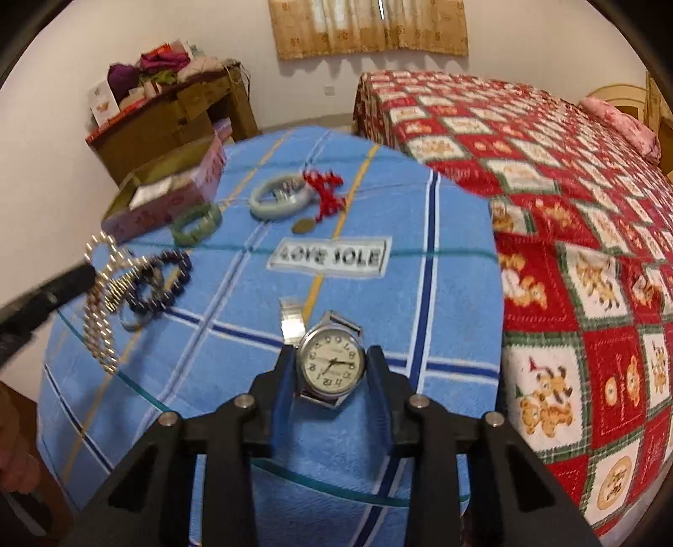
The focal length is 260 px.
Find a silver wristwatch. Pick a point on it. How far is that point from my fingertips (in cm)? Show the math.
Where the fingertips would meet: at (330, 358), depth ≈ 12.9 cm
Silver wristwatch: at (330, 352), depth ≈ 11.1 cm
Ahead = object depth − fingertip depth = 11.1 − 12.9 = -1.8 cm
Right of the fingertips ≈ 0.0 cm
Down from the fingertips ≈ -0.8 cm
Straight-line distance = √(ahead² + right² + down²) = √((-1.8)² + 0.0² + (-0.8)²) = 2.0 cm
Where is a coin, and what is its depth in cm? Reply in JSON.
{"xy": [305, 224], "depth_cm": 23.7}
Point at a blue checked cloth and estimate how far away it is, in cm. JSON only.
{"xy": [330, 489], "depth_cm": 10.0}
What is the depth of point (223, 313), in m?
0.192
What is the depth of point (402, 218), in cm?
19.7
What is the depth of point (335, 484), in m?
0.102
